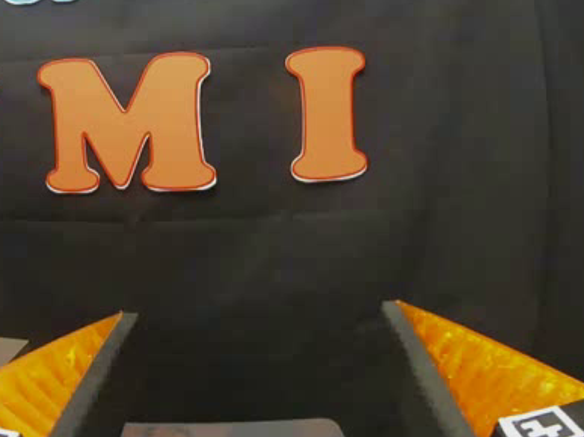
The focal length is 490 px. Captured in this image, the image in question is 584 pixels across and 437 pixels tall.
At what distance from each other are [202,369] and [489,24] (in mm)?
1139

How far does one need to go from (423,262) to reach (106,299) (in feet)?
2.33

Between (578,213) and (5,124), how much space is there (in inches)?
51.91

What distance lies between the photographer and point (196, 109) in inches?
37.23

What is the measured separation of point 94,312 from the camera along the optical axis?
103.3 centimetres

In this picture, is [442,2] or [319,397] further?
[319,397]

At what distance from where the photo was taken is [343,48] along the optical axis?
95.6 centimetres

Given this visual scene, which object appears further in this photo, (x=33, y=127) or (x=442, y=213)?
(x=442, y=213)

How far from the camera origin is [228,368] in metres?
1.09

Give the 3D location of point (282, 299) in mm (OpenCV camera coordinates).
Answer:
(-18, 206, 1061)

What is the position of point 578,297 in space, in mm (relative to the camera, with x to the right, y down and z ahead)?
(695, 267, 1032)

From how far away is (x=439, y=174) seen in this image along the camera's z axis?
104.2 centimetres

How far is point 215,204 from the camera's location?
99.8cm

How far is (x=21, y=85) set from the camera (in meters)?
0.88

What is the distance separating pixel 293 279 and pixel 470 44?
0.72 meters

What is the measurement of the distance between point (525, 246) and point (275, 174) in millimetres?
649

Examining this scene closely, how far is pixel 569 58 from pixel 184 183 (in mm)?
950

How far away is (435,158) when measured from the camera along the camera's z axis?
103.4 cm

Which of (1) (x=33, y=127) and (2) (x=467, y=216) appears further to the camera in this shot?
(2) (x=467, y=216)

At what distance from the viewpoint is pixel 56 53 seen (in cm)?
87.8

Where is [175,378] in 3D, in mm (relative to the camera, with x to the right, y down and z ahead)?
(-263, 458, 1092)
